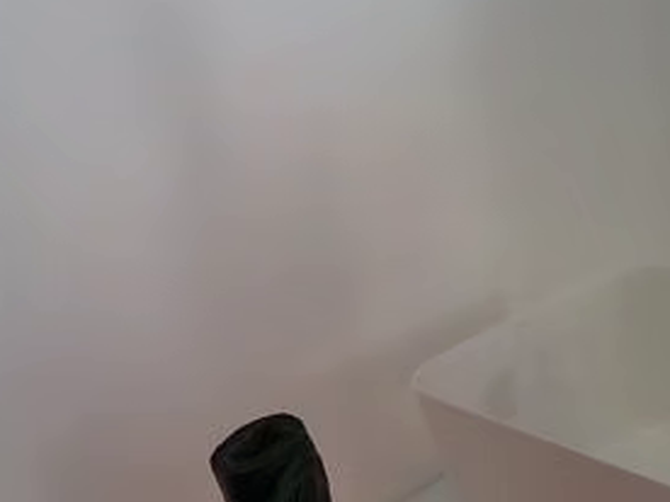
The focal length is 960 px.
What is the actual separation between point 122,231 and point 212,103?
8.9 centimetres

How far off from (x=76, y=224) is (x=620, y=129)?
16.17 inches

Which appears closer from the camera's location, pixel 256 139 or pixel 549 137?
pixel 256 139

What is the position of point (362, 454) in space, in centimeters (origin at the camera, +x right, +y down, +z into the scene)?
(1.8, 13.4, 62.3)

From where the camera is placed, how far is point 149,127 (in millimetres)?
523

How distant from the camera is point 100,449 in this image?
1.710 ft

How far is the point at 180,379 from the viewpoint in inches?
21.46

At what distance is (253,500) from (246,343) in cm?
19.0

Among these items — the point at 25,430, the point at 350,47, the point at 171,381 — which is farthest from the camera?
the point at 350,47

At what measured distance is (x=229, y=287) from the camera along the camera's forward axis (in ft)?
1.830

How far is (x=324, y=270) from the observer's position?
593 millimetres

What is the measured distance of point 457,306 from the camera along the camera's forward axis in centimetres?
65.4

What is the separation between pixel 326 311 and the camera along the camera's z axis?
59.7 centimetres

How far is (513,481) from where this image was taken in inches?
19.06

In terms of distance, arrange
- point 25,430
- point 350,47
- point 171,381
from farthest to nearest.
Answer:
point 350,47, point 171,381, point 25,430

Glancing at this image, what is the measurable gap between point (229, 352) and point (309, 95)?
0.520ft

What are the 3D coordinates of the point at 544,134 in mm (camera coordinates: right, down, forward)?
(142, -78, 682)

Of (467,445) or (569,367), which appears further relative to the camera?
(569,367)

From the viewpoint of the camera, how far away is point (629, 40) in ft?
2.349

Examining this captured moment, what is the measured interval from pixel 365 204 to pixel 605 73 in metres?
0.220

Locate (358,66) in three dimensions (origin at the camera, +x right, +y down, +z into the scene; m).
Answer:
(0.012, -0.109, 0.593)

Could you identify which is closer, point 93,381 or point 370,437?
point 93,381

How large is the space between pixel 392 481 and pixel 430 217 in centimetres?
17.7
